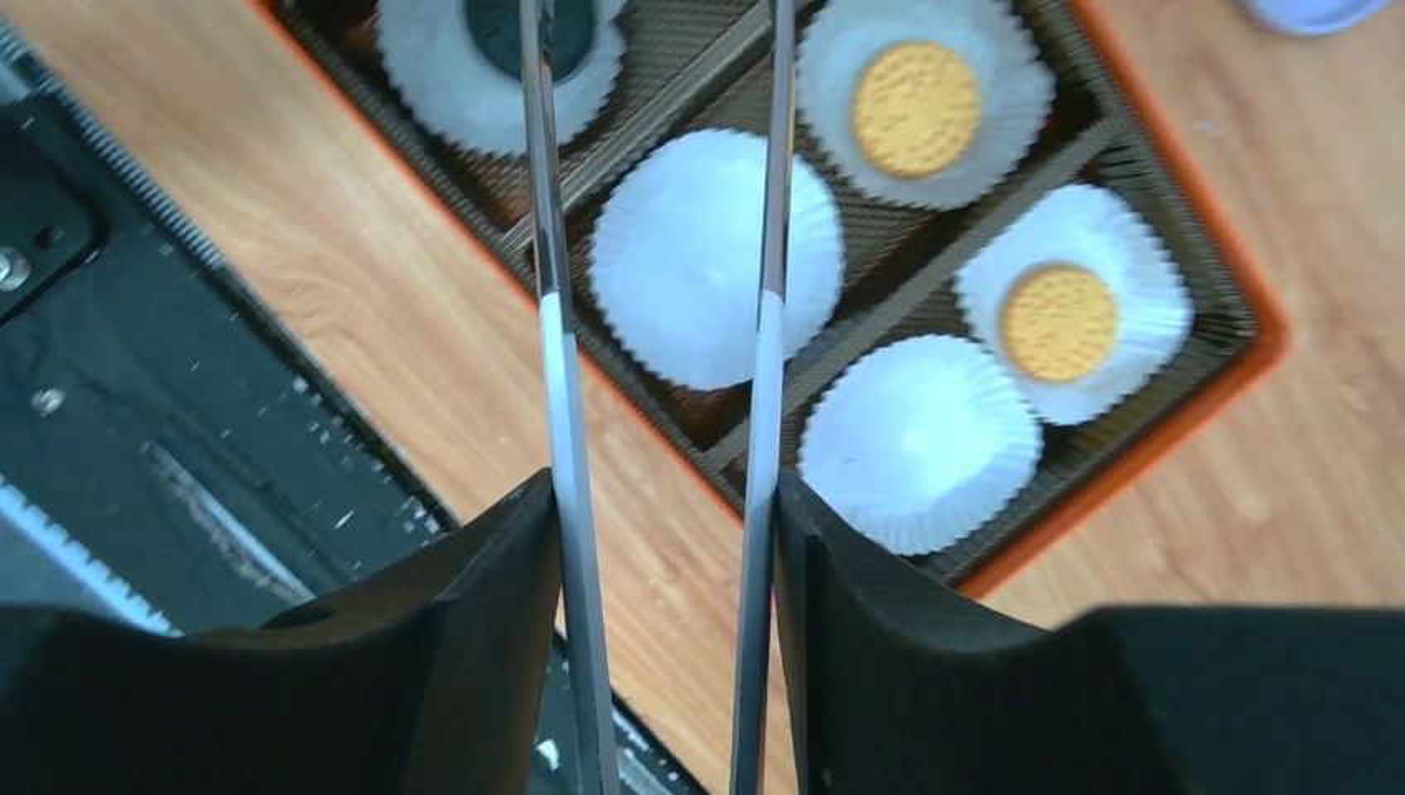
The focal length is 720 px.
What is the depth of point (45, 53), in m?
0.25
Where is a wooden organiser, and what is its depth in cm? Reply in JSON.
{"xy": [695, 78], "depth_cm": 23.1}
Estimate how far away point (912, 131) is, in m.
0.27
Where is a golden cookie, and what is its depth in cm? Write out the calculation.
Pixel: (915, 108)
Edge pixels: (916, 42), (916, 178)
Apparent size = 178 - 42 = 136 px
Actual size ≈ 4.9 cm
Distance = focal length * actual size / apparent size = 720 * 4.9 / 136 = 25.9 cm
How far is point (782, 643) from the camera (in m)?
0.12
